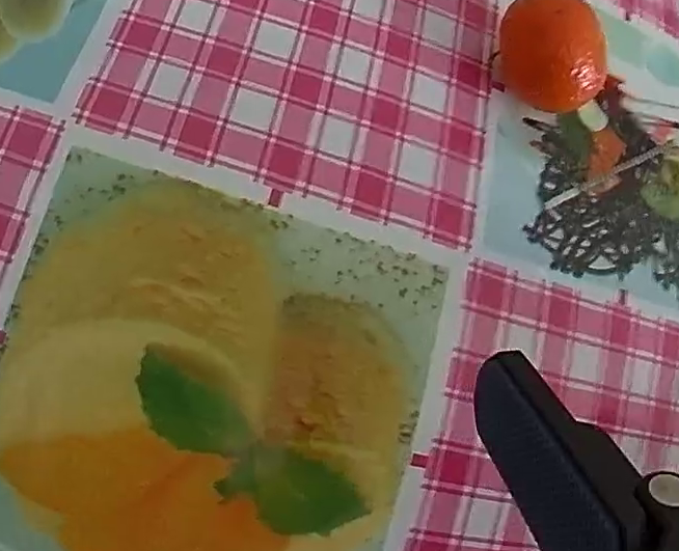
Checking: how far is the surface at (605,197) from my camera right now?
About 21.2 cm from the camera.
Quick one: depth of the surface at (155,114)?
17.0 cm.
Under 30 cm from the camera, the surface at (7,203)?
yes
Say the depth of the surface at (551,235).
The camera is 20.1 cm from the surface at (551,235).
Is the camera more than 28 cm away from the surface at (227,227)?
no
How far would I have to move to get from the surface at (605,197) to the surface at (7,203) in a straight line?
Roughly 19.3 cm in a straight line.
